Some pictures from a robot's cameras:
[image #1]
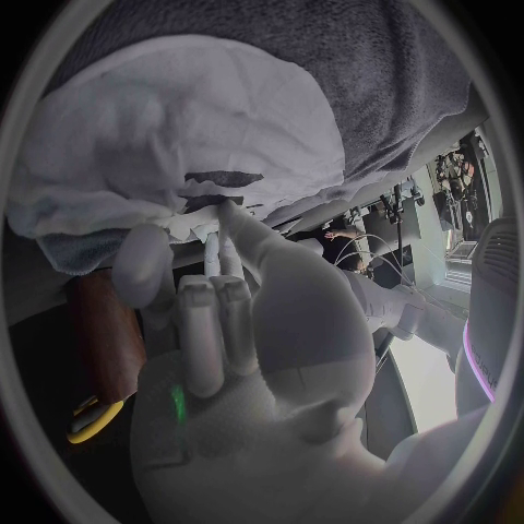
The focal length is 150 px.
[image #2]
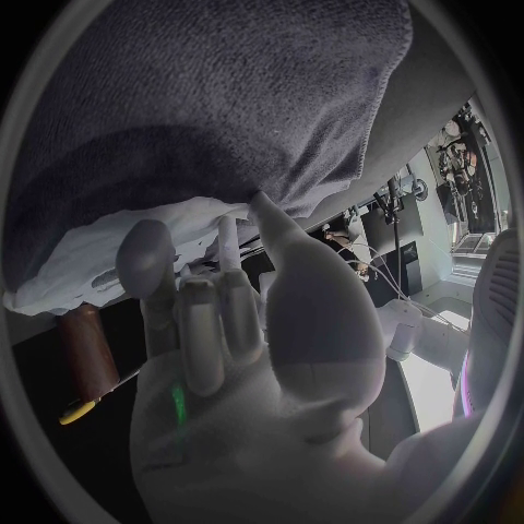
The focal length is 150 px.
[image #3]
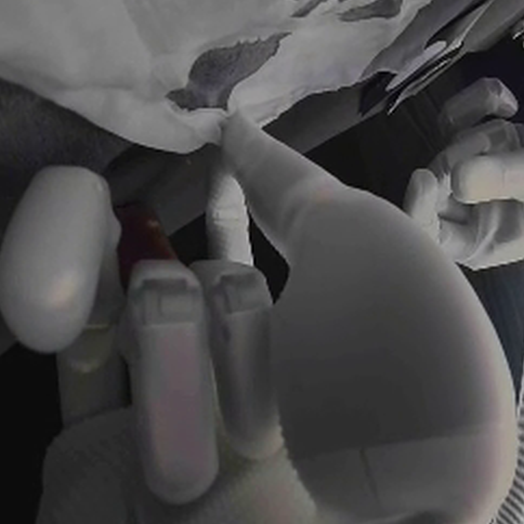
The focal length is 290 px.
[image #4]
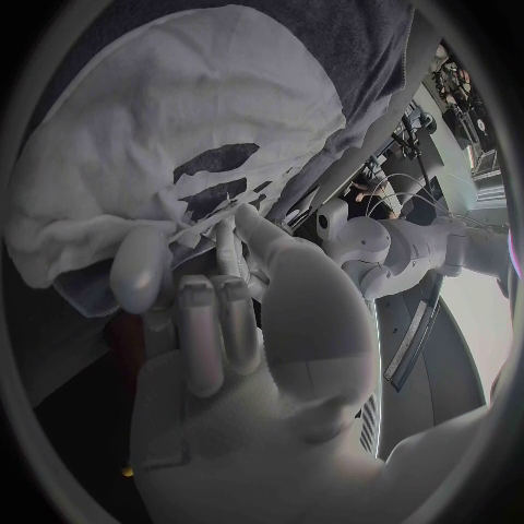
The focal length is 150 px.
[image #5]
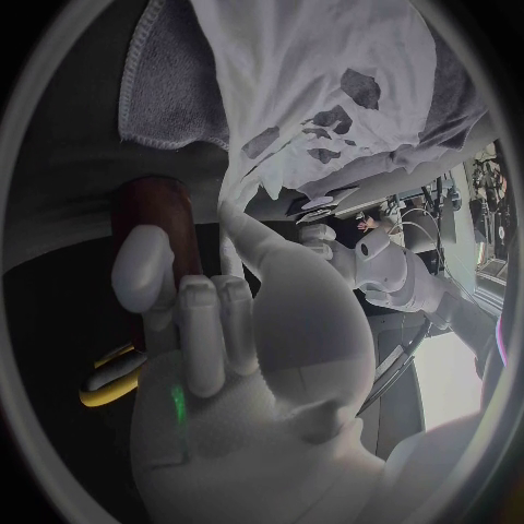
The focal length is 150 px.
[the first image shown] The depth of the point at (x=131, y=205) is 5.5 cm.
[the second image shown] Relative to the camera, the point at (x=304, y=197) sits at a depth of 16.4 cm.
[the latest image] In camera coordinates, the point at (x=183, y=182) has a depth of 12.5 cm.
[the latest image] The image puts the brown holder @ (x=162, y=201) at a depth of 10.1 cm.
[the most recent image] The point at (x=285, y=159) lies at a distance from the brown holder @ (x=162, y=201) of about 12.0 cm.
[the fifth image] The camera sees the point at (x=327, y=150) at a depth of 12.9 cm.
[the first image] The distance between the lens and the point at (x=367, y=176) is 15.3 cm.
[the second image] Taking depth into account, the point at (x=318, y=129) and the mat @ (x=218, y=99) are 5.7 cm apart.
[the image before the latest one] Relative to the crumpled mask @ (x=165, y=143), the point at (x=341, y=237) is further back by 14.8 cm.
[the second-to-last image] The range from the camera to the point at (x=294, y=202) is 27.3 cm.
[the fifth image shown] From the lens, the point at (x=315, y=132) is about 9.9 cm away.
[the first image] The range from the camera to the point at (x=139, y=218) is 6.7 cm.
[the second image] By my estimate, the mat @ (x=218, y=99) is 3.0 cm from the camera.
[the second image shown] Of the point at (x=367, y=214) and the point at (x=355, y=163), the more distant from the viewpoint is the point at (x=367, y=214).
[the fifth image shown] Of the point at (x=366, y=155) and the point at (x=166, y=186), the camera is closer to the point at (x=166, y=186).
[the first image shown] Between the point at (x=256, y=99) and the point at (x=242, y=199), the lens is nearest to the point at (x=256, y=99).
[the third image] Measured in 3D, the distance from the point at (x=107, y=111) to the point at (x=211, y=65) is 3.7 cm.
